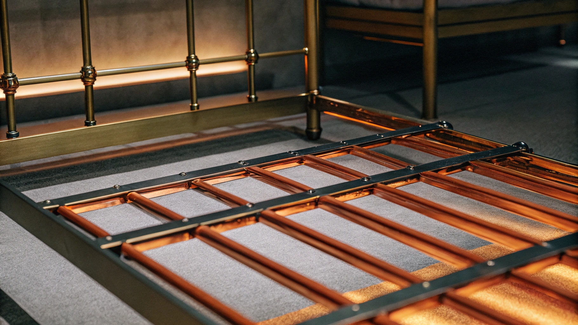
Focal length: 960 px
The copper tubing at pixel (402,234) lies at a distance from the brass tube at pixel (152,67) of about 1.29 meters.
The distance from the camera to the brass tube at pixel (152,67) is 3.16 meters.
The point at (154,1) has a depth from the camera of 3.93 meters.
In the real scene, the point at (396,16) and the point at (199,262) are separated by 1.80 meters, point to point.
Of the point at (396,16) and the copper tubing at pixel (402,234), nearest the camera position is the copper tubing at pixel (402,234).
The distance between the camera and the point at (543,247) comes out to 2.10 meters.
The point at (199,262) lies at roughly 2.52 meters from the camera.
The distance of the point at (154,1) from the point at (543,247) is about 2.31 meters.
